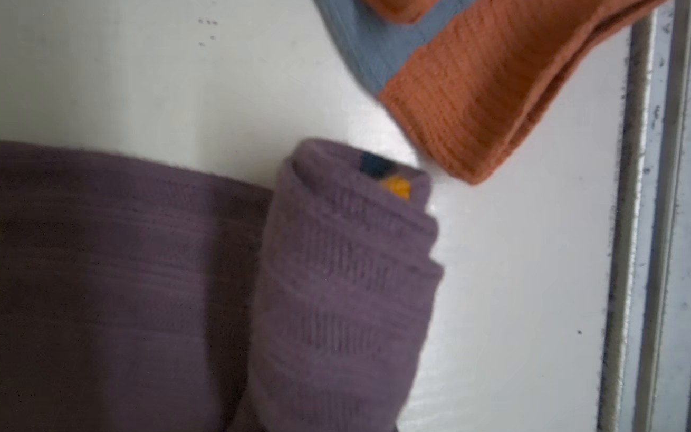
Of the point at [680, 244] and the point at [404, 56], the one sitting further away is the point at [680, 244].
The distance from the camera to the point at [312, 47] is 95 mm.
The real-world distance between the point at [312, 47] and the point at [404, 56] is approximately 25 mm.
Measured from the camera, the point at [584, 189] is 125 mm away.
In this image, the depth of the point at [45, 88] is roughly 81 mm.
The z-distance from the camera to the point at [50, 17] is 80 mm.
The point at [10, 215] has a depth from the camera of 79 mm.
